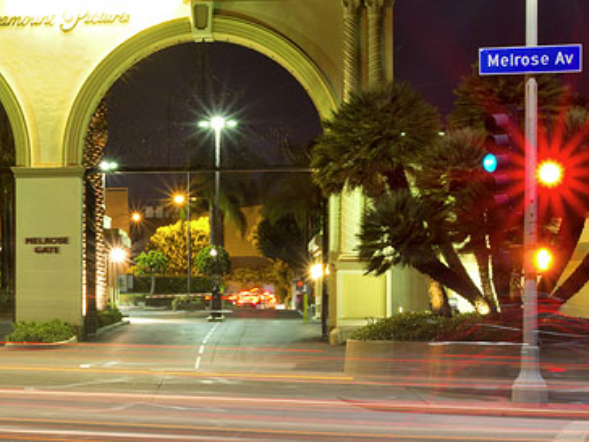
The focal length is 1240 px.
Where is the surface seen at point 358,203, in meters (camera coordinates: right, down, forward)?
(1.59, -0.46, 31.52)

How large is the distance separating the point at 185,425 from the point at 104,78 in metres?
17.1

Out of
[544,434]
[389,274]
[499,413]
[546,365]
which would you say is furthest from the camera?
[389,274]

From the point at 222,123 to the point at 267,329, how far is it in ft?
23.9

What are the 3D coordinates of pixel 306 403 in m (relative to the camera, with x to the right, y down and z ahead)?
(0.18, 3.00, 20.71)

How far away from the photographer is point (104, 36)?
32100 millimetres

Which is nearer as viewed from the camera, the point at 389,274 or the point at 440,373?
the point at 440,373

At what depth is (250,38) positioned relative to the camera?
32290 mm

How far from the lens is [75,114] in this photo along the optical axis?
32.1 metres

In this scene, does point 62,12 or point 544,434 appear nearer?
point 544,434

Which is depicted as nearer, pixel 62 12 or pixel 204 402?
pixel 204 402

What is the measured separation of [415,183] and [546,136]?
287cm

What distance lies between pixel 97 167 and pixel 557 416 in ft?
57.6

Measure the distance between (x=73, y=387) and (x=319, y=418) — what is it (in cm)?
669

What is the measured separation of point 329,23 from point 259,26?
5.90ft

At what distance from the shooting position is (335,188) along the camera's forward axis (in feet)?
86.3

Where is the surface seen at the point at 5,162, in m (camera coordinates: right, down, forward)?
(-13.31, -2.66, 56.11)

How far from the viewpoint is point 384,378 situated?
24588 millimetres

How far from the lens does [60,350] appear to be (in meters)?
31.0

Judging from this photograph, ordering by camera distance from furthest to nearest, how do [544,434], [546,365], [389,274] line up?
[389,274]
[546,365]
[544,434]

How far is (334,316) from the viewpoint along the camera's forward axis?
32491 millimetres

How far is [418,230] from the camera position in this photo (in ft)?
82.1

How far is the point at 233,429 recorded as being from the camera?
16295 mm
